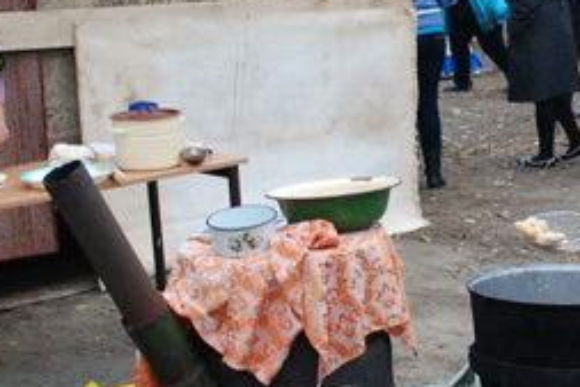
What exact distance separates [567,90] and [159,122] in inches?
175

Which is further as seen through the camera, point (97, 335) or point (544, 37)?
point (544, 37)

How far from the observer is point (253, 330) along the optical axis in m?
3.89

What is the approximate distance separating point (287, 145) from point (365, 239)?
2935mm

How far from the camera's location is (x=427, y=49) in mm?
8259

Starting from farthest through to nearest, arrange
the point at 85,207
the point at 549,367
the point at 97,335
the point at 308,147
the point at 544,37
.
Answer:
1. the point at 544,37
2. the point at 308,147
3. the point at 97,335
4. the point at 85,207
5. the point at 549,367

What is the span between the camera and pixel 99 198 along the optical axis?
12.7 feet

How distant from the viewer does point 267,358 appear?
3.88 meters

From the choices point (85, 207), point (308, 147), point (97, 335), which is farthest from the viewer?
point (308, 147)

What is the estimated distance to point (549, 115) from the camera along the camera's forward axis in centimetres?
878

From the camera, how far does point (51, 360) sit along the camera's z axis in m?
5.51

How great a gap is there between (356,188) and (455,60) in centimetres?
931

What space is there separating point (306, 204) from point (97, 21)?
2.56 metres

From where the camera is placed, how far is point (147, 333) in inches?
150

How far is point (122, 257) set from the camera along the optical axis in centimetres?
381

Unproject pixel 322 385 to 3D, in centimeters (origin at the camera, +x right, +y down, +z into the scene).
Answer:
(11, 67, 400)

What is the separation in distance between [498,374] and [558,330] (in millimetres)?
227

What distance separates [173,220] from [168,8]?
4.00ft

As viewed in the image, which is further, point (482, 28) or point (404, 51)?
point (482, 28)

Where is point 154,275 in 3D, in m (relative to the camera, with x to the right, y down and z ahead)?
(-0.70, 0.43, 6.14)

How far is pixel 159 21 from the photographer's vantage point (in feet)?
21.0

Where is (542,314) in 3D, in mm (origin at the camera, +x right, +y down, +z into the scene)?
(658, 319, 2931)
